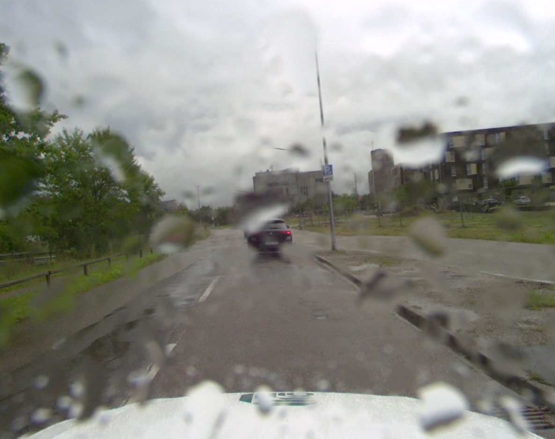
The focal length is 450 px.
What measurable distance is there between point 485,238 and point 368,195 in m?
4.74

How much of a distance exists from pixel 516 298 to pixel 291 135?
12949mm

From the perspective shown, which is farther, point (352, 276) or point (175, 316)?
point (352, 276)

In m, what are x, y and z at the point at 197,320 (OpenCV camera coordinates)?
(-1.18, 1.47, 6.68)

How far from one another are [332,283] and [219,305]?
119 inches

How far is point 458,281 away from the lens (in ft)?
28.3

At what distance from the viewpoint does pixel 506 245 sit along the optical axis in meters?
12.7

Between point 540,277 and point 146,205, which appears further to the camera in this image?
point 146,205

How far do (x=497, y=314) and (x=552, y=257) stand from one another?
16.0 feet

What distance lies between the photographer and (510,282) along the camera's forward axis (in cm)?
800

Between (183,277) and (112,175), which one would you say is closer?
(183,277)

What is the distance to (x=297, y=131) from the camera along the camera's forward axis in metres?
18.4

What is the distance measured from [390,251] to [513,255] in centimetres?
436

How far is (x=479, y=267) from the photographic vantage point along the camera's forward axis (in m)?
10.2

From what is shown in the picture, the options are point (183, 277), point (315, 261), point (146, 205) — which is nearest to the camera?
point (183, 277)

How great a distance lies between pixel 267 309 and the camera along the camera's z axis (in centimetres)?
739

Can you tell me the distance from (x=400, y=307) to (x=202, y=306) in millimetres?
3303

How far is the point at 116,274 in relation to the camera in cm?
1423

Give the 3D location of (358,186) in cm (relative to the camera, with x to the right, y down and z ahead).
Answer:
(328, -131, 1838)

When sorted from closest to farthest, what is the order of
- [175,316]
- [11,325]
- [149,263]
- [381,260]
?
1. [175,316]
2. [11,325]
3. [381,260]
4. [149,263]

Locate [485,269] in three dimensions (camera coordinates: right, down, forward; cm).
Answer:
(436, 104, 958)

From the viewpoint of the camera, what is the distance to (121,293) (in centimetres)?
971

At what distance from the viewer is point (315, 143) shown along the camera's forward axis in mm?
18414
